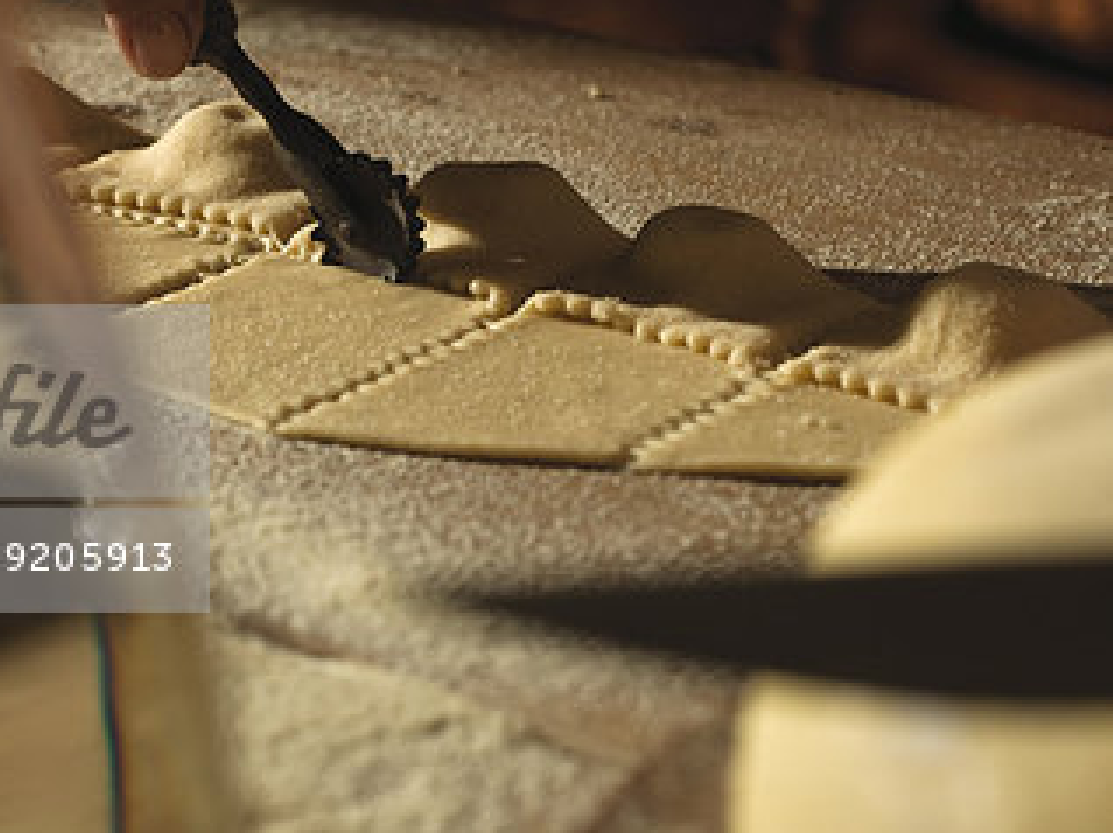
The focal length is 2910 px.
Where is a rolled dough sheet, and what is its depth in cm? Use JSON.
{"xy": [470, 313], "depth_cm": 45.6}
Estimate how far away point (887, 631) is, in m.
0.27
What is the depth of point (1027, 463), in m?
0.28
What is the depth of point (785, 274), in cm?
45.9
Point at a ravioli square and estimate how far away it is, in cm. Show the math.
Location: (526, 397)
Edge pixels: (281, 428), (740, 376)
Size in pixels = sqrt((740 - 281)**2 + (428 - 376)**2) = 462 px
Physical size ~ 6.8 cm
Depth = focal length * physical size / size in pixels = 2910 * 6.8 / 462 = 42.8 cm
